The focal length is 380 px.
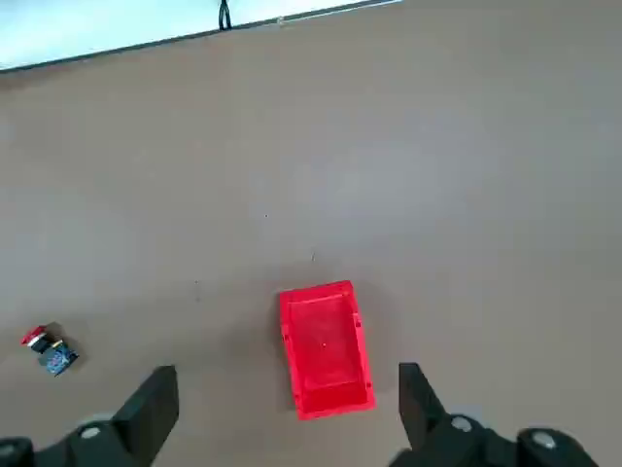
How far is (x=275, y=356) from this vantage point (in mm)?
609

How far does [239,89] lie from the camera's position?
59.5 centimetres

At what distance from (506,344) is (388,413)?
0.222 meters

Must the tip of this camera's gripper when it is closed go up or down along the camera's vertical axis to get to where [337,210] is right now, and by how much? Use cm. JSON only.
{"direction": "up", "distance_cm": 9.4}

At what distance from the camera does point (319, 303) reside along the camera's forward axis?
59.2 cm

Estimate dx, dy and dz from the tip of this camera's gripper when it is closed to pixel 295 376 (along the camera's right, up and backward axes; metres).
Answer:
(-0.015, -0.150, -0.391)

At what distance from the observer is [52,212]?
601mm

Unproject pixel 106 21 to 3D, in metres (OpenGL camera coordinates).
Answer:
(-0.327, 0.339, -0.592)

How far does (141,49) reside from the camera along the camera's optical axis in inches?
23.37

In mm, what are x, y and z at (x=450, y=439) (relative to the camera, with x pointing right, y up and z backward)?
(34, -50, -91)

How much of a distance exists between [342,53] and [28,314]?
65.7 centimetres

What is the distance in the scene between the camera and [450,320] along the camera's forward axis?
606 mm

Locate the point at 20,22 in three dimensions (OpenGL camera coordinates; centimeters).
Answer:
(-46.0, 33.5, -59.2)

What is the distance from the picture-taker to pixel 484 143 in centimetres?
59.7

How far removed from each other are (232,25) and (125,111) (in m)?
0.218

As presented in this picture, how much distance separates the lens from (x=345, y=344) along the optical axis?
594mm

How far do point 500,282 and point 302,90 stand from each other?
441 millimetres

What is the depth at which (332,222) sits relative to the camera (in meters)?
0.601

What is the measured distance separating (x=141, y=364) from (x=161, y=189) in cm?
28.6

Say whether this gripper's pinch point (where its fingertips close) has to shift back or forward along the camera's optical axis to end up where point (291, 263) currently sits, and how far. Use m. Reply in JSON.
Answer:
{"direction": "forward", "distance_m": 0.448}

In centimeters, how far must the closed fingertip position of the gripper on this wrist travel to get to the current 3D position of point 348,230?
45.6

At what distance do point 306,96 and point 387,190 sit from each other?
0.196 metres
